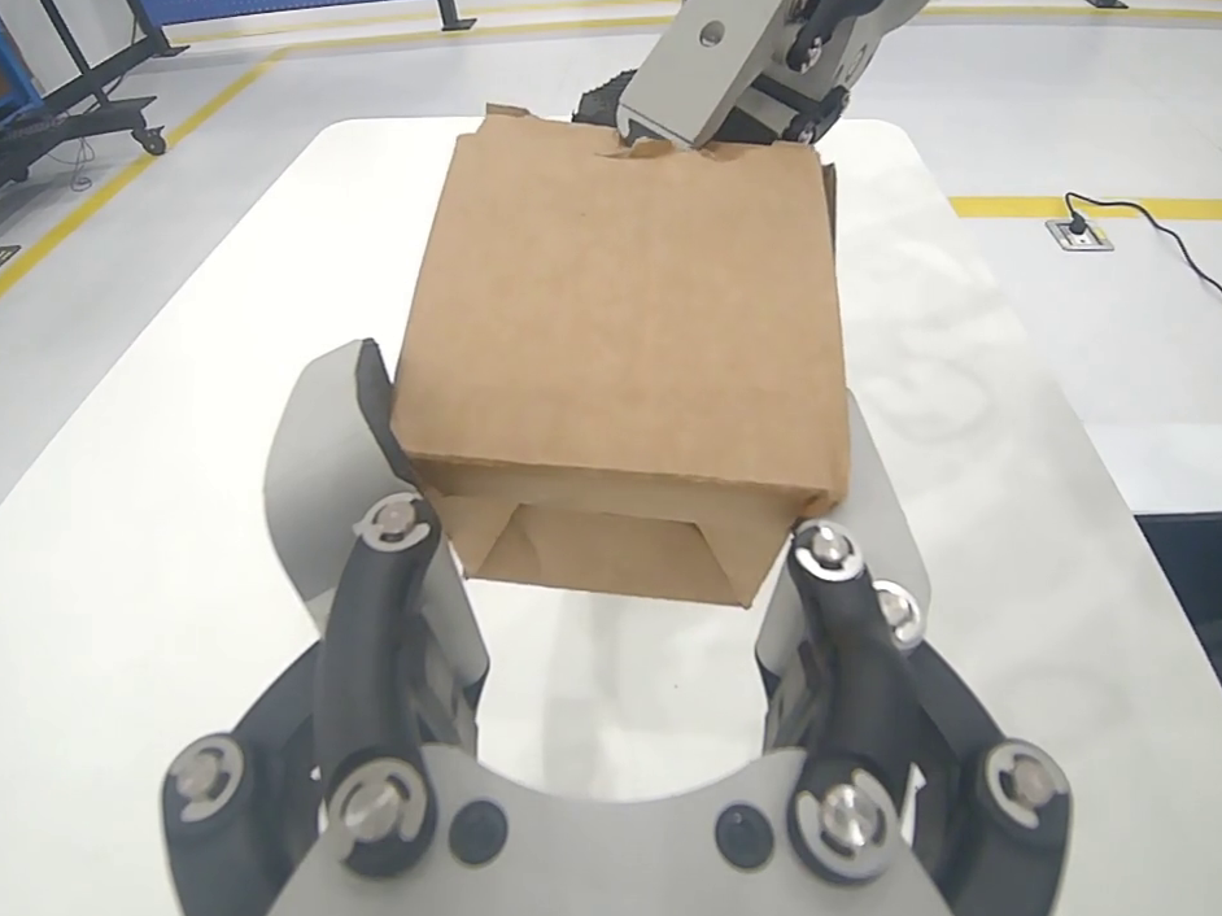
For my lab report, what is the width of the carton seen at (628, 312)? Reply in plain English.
From the image, the width of the carton seen at (628, 312) is estimated at 7.9 centimetres.
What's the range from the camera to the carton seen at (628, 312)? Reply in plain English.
Along the camera's viewing axis, the carton seen at (628, 312) is 11.5 centimetres out.
